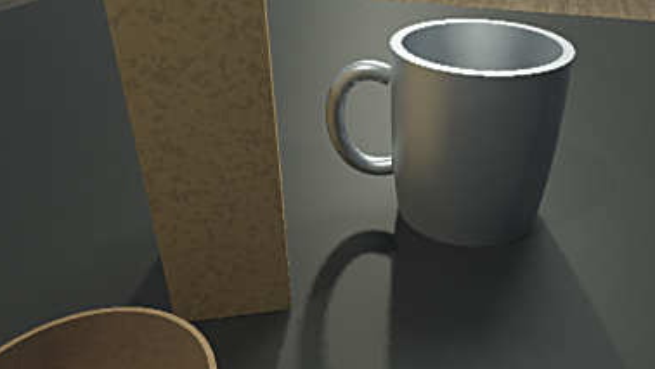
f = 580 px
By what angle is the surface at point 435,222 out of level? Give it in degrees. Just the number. 82
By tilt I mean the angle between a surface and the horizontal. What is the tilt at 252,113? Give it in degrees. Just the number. 90
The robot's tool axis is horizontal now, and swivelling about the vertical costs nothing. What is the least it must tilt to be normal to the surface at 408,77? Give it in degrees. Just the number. 0
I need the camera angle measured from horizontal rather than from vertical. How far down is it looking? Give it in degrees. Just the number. 31
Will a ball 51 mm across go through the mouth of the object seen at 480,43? yes
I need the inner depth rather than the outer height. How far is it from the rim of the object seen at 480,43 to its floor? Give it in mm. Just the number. 89
